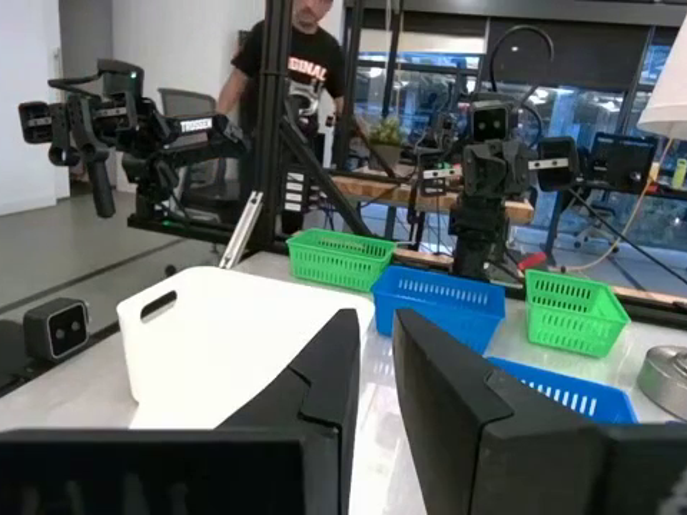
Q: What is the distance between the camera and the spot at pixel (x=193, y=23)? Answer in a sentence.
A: The depth of the spot at pixel (x=193, y=23) is 328.4 cm.
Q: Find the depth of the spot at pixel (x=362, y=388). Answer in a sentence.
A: Seen from the camera, the spot at pixel (x=362, y=388) lies at a depth of 44.8 cm.
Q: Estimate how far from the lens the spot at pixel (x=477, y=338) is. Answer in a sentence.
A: Relative to the camera, the spot at pixel (x=477, y=338) sits at a depth of 52.5 cm.
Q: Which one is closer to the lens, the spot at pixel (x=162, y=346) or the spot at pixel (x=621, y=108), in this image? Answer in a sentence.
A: Out of the spot at pixel (x=162, y=346) and the spot at pixel (x=621, y=108), closest to the camera is the spot at pixel (x=162, y=346).
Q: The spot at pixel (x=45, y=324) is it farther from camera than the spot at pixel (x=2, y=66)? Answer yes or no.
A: No
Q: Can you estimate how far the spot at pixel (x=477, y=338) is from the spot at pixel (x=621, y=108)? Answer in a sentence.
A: The real-world distance between the spot at pixel (x=621, y=108) and the spot at pixel (x=477, y=338) is approximately 446.8 cm.
